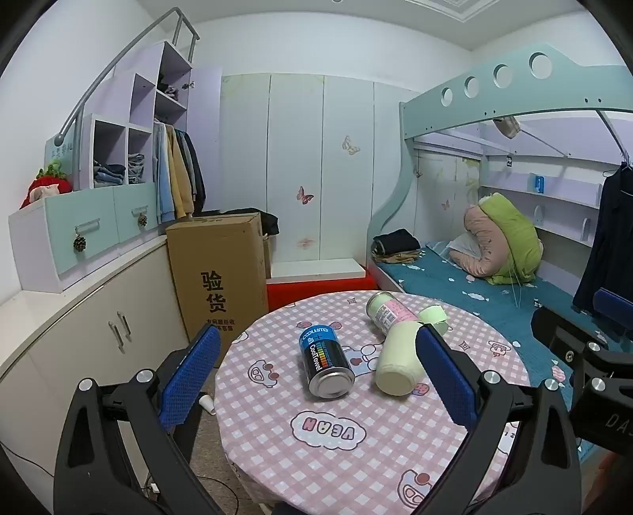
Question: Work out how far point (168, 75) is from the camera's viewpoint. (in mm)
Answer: 1200 millimeters or so.

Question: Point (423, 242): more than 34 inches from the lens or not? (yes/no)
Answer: Yes.

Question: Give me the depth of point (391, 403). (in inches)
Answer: Close to 11.7 inches.

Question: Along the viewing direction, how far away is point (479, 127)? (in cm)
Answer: Point (479, 127) sits about 169.4 centimeters away.

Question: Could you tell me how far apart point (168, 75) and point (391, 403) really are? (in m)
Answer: Close to 2.212 meters.

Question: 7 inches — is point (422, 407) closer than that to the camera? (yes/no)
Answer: No.

